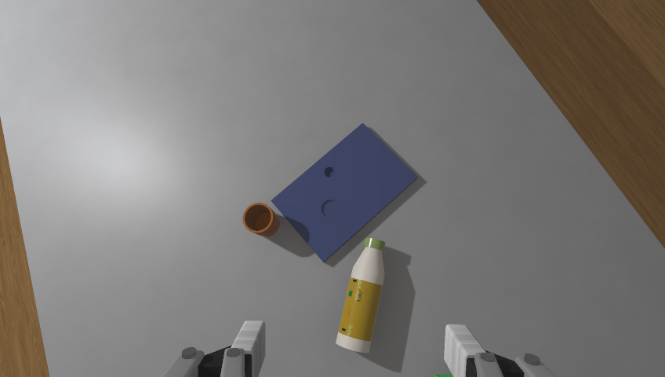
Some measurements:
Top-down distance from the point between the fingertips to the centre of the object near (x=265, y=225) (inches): 7
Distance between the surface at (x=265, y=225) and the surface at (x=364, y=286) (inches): 7
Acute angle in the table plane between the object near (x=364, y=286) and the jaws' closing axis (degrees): 77
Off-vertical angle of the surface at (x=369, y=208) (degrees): 90
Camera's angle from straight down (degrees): 16
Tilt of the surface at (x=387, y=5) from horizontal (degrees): 0
